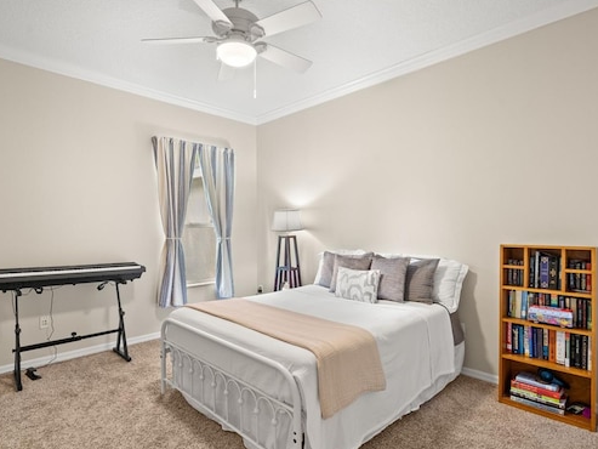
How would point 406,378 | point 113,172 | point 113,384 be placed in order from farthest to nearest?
point 113,172 > point 113,384 > point 406,378

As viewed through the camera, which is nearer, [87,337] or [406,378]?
[406,378]

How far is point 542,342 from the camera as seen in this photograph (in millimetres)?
2613

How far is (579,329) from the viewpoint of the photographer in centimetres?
246

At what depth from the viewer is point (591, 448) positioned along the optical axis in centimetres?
214

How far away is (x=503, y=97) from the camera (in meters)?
2.99

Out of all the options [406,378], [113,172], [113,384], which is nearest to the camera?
[406,378]

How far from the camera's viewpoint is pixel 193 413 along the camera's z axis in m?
2.40

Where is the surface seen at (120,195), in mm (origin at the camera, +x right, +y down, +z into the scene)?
(-1923, -304, 3722)

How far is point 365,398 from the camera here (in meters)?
2.01

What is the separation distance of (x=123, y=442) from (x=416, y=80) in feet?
12.2

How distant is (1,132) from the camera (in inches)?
117

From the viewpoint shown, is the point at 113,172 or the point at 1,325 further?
the point at 113,172

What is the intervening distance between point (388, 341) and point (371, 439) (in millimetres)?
583

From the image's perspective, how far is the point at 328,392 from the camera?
1.73 m

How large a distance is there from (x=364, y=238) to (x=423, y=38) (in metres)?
1.90

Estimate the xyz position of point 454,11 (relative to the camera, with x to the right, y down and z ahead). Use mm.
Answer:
(1118, -1545, 2709)

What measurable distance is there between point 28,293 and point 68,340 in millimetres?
574

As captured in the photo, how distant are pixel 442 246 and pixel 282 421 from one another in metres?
2.19

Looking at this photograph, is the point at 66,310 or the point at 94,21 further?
the point at 66,310

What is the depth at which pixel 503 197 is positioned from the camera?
2.98 m

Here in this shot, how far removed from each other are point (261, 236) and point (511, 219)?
10.1 ft

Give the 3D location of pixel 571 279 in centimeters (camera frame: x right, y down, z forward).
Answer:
(184, 38, 255)
